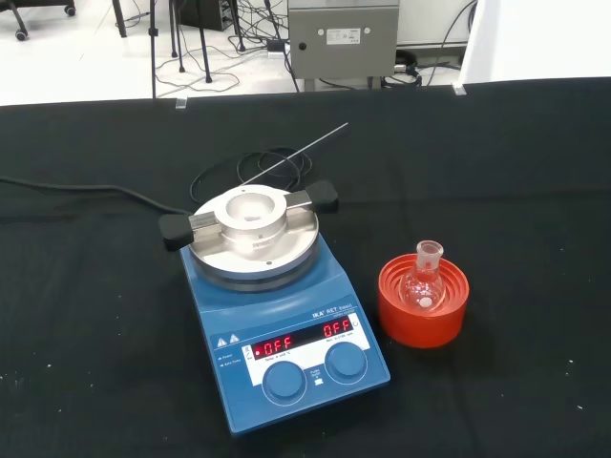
At what distance from the camera does the point at column 291, row 325 appear?
[A] 27 cm
[B] 58 cm
[C] 123 cm
[B]
At what distance from the camera does the point at column 40, row 327 appear?
[A] 30 cm
[B] 65 cm
[B]
At what distance from the camera does the point at column 133, row 99 appear?
[A] 104 cm
[B] 221 cm
[A]
At what distance from the camera does the point at column 317, row 232 appear?
[A] 35 cm
[B] 62 cm
[B]
At what distance from the camera does the point at column 371, row 176 appear?
[A] 85 cm
[B] 288 cm
[C] 157 cm
[D] 46 cm
[A]
